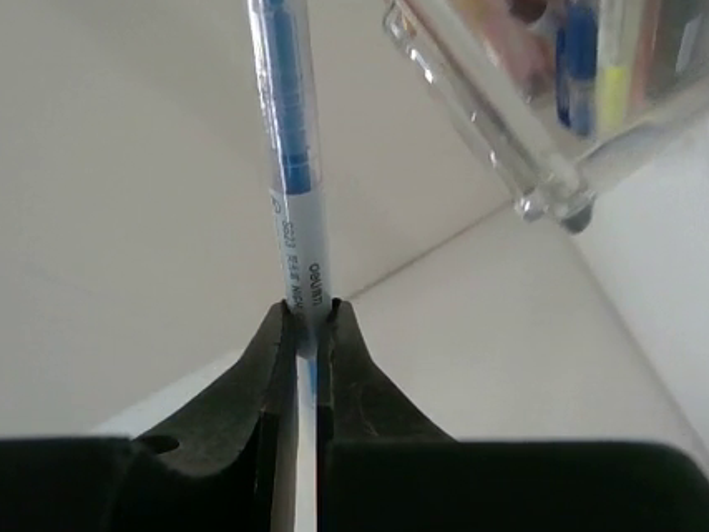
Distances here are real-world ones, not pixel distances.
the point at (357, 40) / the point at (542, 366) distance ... 58.0 centimeters.
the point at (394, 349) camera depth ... 108.0 centimeters.
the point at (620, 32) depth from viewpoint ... 14.4 centimeters.
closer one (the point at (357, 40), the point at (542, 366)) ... The point at (357, 40).
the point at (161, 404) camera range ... 122.8 centimeters.
